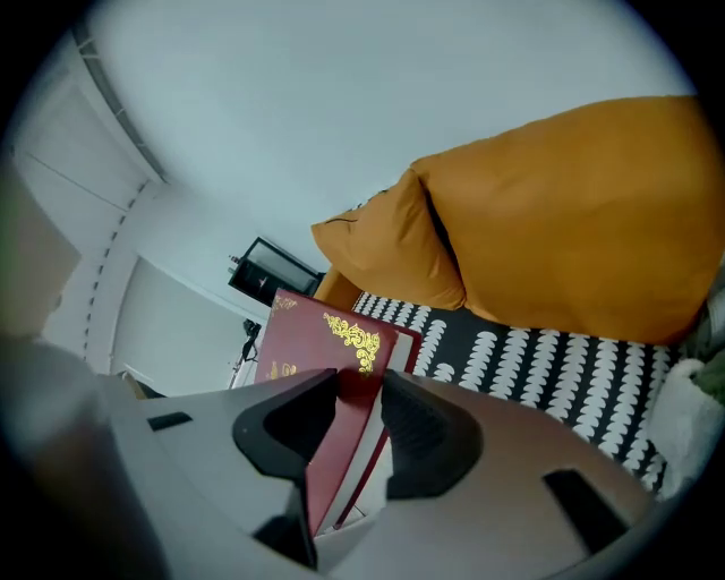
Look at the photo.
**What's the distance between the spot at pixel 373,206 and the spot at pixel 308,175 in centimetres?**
44.9 centimeters

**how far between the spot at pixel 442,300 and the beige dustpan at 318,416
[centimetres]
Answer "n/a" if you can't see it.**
n/a

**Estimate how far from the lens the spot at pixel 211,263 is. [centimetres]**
180.1 centimeters

